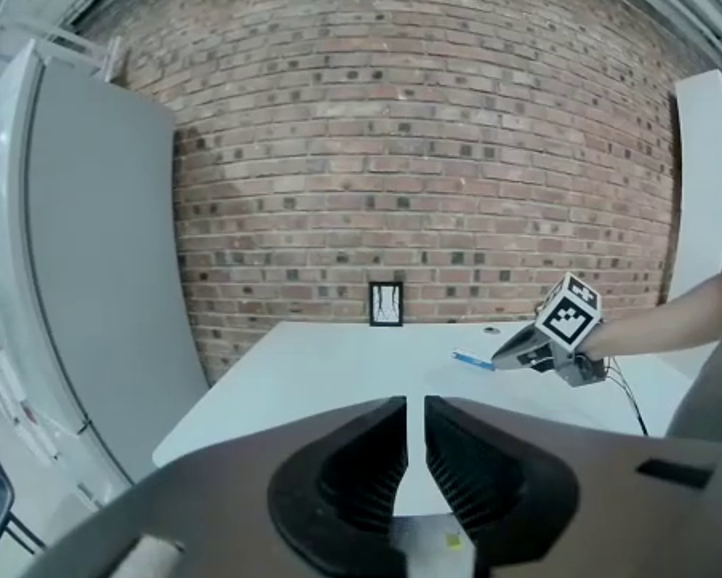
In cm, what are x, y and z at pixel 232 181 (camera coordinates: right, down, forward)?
(-45.1, -35.9, 77.4)

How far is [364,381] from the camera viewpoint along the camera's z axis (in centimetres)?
54.1

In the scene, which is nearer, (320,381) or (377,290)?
(320,381)

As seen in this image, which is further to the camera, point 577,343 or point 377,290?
point 377,290

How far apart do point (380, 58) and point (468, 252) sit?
0.718m

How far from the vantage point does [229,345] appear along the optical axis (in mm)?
955

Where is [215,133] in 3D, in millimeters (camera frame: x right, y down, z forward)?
(-537, -531, 733)

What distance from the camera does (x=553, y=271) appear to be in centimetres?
72.4

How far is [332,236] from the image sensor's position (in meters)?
0.788

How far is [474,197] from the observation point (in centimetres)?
69.5

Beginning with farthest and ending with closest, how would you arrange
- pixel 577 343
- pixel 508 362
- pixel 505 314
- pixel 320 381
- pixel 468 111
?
pixel 505 314 > pixel 468 111 > pixel 320 381 > pixel 508 362 > pixel 577 343

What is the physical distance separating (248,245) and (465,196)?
0.749 meters

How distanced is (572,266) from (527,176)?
398mm

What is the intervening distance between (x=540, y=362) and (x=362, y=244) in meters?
0.608

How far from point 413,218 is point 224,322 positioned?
811 millimetres

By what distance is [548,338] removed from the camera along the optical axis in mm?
283

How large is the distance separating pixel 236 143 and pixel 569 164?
118.2 centimetres

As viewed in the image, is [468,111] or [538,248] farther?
[538,248]

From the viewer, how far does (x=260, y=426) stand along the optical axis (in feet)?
1.370

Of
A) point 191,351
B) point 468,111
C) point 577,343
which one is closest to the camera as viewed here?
point 577,343

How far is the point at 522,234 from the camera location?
0.706 m

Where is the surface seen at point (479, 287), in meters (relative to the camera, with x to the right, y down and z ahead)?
(0.410, -0.003, 0.776)

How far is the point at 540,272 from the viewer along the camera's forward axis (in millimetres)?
733
